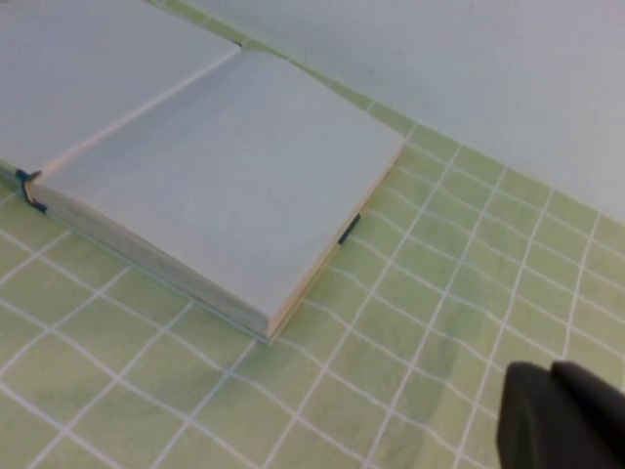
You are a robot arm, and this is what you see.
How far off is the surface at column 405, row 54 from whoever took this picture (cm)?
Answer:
58.7 centimetres
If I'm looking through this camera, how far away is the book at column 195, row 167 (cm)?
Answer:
43.1 centimetres
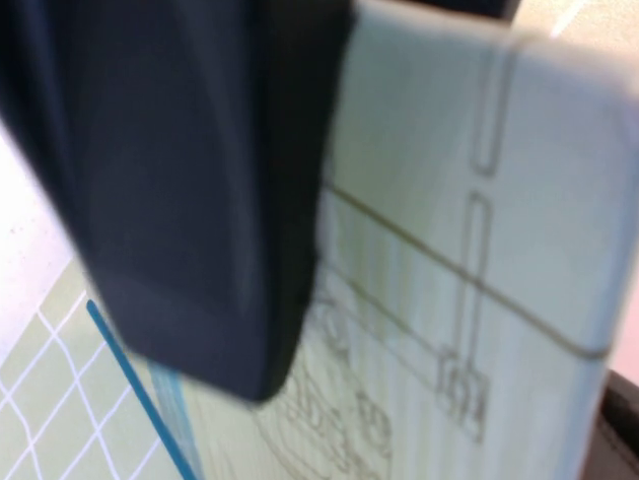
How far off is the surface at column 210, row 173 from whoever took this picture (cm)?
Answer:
7.8 centimetres
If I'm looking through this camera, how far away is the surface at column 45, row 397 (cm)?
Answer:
37.7 centimetres
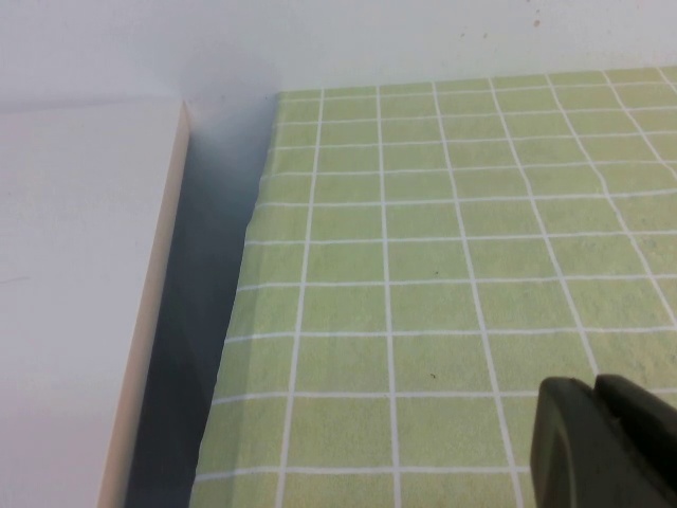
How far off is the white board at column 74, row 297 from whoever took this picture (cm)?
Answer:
42.4 centimetres
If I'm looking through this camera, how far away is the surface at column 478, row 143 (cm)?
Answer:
50.9 centimetres
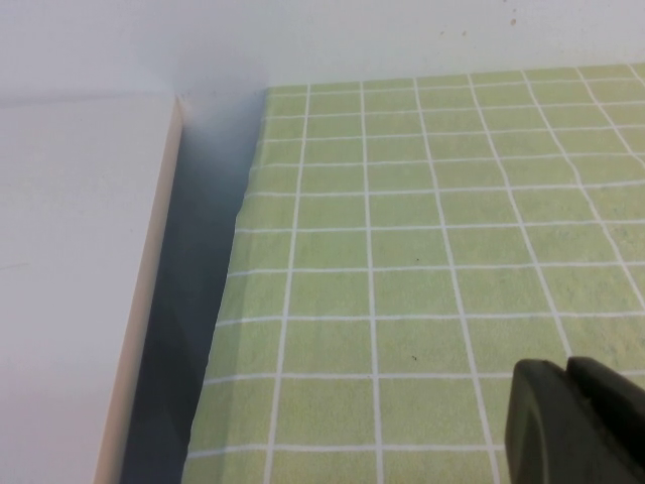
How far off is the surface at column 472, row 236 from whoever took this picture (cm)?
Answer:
40.7 centimetres
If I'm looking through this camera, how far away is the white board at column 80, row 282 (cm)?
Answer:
42.5 centimetres
